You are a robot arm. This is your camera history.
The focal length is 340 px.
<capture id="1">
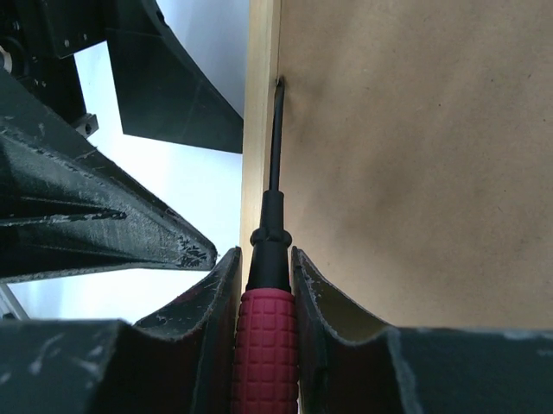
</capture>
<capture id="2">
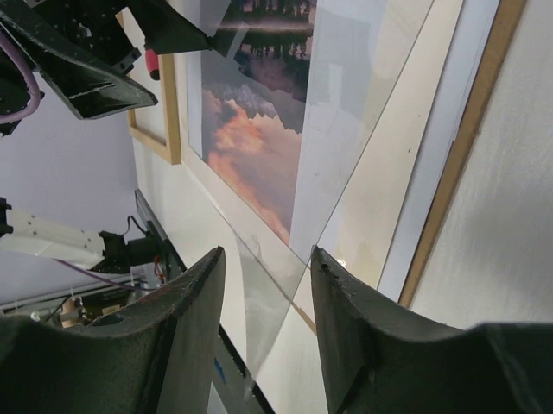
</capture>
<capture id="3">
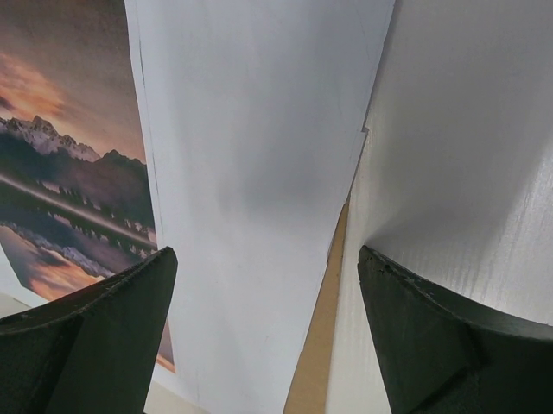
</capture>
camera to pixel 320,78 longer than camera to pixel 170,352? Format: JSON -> {"result": false}
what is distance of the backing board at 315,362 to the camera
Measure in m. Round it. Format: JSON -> {"result_m": 0.20}
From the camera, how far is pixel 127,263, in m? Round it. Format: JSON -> {"result_m": 0.24}
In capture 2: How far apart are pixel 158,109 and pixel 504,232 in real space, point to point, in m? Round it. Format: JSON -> {"result_m": 0.57}
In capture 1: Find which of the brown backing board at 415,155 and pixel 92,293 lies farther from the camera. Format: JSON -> {"result": "pixel 92,293"}
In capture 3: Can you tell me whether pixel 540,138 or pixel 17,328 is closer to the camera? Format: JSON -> {"result": "pixel 17,328"}
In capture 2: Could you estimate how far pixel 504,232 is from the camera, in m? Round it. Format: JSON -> {"result_m": 0.13}
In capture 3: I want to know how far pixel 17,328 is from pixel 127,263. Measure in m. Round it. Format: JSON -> {"result_m": 0.18}
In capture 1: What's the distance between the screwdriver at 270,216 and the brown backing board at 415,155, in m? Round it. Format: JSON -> {"result_m": 0.07}
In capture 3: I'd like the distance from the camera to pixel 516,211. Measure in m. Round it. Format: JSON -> {"result_m": 0.11}
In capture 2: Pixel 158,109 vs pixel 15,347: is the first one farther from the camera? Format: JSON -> {"result": true}
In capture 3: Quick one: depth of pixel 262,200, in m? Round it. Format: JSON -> {"result_m": 0.16}
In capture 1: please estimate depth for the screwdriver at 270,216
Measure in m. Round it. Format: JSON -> {"result_m": 0.14}
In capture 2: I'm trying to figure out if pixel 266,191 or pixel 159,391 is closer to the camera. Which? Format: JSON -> {"result": "pixel 159,391"}
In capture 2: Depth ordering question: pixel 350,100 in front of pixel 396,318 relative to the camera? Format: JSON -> {"result": false}
